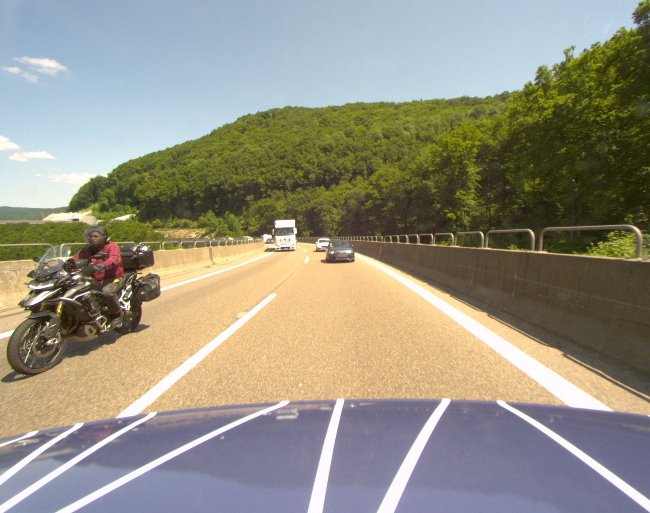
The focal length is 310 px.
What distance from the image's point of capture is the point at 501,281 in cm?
599

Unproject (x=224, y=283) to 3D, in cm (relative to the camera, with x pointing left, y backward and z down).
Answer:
(387, -1244, 104)

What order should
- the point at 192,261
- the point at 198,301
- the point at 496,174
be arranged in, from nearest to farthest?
1. the point at 198,301
2. the point at 192,261
3. the point at 496,174

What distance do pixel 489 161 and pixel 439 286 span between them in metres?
73.7

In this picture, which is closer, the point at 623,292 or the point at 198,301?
the point at 623,292

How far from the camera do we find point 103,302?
458 cm

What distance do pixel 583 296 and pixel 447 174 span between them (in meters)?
74.2

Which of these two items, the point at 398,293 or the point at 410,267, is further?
the point at 410,267

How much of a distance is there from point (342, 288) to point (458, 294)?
3.73m

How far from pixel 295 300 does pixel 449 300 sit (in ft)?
13.0

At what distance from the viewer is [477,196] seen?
223 ft

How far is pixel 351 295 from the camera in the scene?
880cm

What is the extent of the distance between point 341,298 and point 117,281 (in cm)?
512

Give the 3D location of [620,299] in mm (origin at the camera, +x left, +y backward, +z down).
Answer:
(-3350, -3395, 483)

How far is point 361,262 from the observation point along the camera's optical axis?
62.8ft

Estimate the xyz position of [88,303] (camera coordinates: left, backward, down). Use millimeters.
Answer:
(3141, -4358, 621)

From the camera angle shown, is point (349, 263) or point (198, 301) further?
point (349, 263)

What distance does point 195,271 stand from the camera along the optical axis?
1780 centimetres

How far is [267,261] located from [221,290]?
13.3m

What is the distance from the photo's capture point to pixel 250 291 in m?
10.3

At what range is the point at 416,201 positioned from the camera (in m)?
77.1

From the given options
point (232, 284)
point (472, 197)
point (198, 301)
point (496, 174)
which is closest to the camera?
point (198, 301)

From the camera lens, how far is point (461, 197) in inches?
2614
